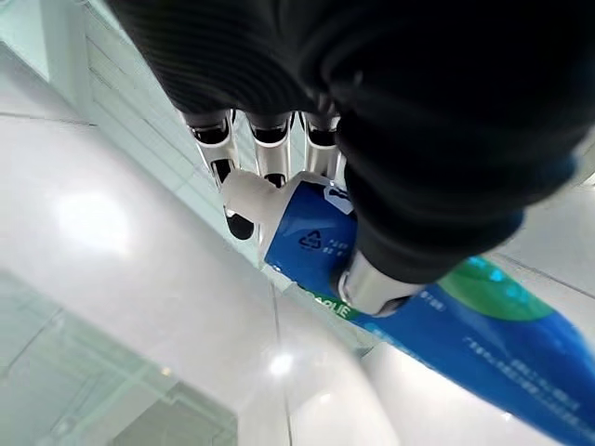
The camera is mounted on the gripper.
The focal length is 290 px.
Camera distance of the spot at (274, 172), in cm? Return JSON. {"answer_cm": 16.6}
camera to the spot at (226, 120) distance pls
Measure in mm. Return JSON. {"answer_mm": 110}
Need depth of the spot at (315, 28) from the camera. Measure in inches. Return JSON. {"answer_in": 2.0}
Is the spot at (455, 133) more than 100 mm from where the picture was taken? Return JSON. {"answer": false}
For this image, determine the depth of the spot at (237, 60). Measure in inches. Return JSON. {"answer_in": 2.5}
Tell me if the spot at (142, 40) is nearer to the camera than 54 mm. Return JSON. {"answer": false}
